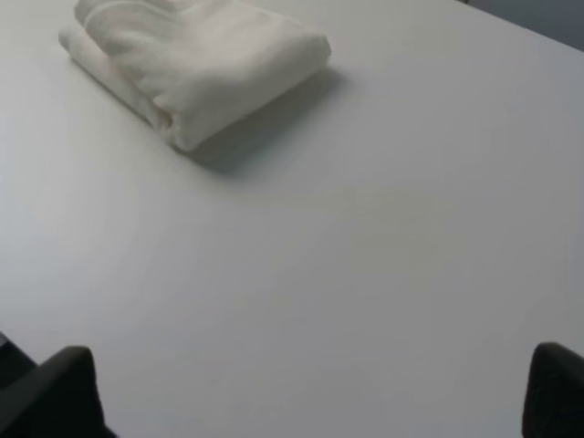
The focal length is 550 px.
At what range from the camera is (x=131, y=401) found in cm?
36.1

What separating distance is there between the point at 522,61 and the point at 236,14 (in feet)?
0.93

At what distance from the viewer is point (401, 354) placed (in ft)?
1.26

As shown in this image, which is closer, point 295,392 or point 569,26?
point 295,392

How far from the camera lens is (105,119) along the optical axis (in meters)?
0.49

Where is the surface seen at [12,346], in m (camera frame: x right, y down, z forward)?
(-0.190, 0.085, 0.379)

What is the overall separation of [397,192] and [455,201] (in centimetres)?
4.8

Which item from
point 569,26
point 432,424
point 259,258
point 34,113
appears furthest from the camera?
point 569,26

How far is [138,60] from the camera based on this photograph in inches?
18.49

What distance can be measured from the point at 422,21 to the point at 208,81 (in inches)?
9.73

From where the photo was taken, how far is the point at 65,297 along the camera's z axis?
1.316 ft

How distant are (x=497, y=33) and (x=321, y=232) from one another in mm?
302

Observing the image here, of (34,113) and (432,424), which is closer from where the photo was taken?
(432,424)

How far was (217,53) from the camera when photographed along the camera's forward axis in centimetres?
49.8

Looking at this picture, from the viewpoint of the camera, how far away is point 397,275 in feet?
1.37

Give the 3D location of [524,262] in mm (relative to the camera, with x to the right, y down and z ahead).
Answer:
(175, 32, 427)

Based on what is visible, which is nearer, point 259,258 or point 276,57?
point 259,258

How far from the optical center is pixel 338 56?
544 mm

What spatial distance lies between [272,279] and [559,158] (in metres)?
0.27

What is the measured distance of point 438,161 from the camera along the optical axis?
1.566 ft

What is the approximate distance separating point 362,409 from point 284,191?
18.1 cm

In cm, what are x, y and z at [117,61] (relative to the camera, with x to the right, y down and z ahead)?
(-14.9, -13.5, 47.4)

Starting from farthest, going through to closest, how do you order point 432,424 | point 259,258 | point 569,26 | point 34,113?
point 569,26 → point 34,113 → point 259,258 → point 432,424
